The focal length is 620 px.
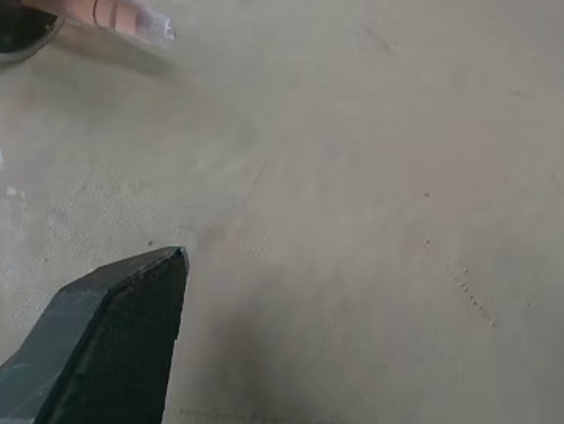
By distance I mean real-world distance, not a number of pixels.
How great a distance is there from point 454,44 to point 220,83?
59 millimetres

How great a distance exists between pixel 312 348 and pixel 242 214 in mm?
31

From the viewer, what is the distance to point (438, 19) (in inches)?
6.16

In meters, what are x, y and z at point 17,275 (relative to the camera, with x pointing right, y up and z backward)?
(-0.048, -0.012, -0.118)

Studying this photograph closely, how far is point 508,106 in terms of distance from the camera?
0.14 metres

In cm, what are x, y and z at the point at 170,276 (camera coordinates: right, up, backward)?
(-1.6, -0.9, -9.2)

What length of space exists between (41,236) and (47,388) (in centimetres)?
6.4

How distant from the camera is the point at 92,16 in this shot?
0.13 metres

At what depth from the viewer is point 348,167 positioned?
0.13 metres

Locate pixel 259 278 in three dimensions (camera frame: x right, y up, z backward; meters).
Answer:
(-0.004, -0.013, -0.118)

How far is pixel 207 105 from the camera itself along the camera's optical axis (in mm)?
139

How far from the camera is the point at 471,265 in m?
0.12

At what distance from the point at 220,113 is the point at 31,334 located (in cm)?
7.7

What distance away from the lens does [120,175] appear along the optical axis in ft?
0.42

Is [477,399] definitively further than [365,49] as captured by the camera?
No

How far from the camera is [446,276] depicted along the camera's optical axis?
0.387 feet

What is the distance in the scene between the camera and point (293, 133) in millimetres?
136

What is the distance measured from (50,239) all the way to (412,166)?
0.244 ft

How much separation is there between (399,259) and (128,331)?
0.06 m

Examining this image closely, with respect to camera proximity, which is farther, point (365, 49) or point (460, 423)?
point (365, 49)
